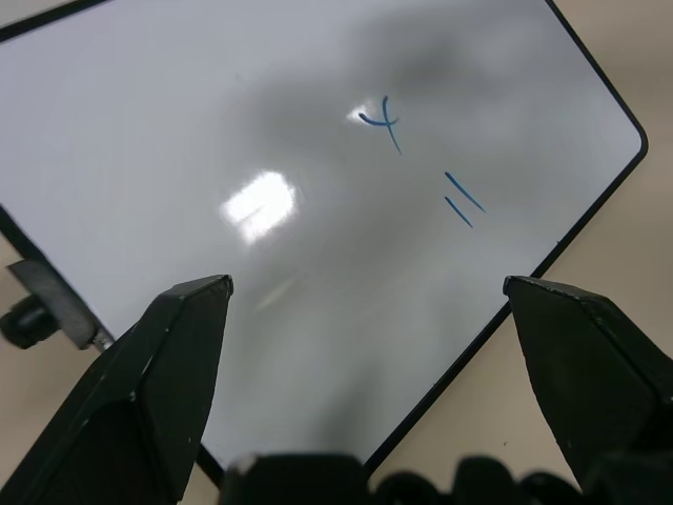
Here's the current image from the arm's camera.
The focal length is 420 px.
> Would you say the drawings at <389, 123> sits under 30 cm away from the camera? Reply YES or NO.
YES
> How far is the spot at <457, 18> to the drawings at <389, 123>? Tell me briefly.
Just about 7.6 cm.
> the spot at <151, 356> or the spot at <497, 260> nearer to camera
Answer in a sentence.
It's the spot at <151, 356>.
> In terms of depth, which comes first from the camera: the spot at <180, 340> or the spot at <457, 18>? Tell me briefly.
The spot at <180, 340>.
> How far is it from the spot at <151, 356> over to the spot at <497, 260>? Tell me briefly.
Just about 15.9 cm.
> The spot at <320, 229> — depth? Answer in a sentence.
It's 16.4 cm away.
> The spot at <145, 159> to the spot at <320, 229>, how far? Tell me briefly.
Around 6.8 cm, point to point.
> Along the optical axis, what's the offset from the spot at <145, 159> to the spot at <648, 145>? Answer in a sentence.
My estimate is 8.5 cm.
